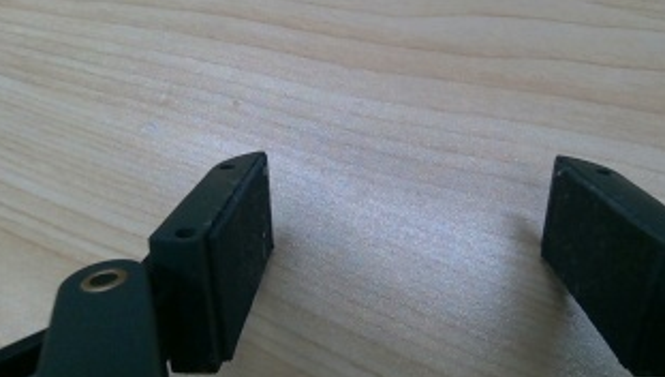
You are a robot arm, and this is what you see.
As far as I can tell, the point at (308, 318) is 10.0 cm from the camera.
The distance between the camera and the point at (512, 330) comes out to 9.5 cm.
From the viewpoint of this photo, the point at (454, 24) is 13.4 cm away.
The photo places the point at (24, 187) at a depth of 11.9 cm.
